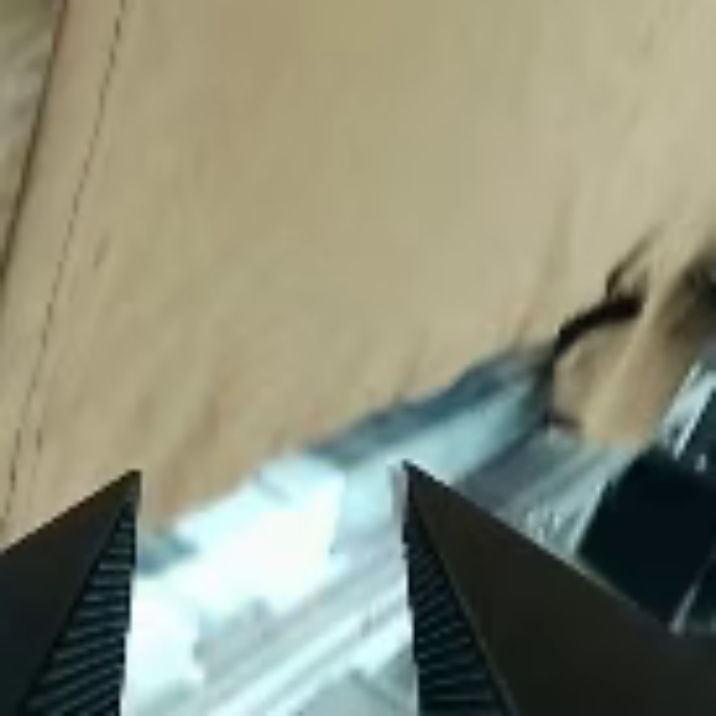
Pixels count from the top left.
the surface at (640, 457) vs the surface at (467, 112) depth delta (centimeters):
39.3
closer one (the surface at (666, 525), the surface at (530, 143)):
surface at (530, 143)
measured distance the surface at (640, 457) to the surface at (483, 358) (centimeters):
30.2
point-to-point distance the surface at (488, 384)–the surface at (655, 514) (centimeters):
26.4
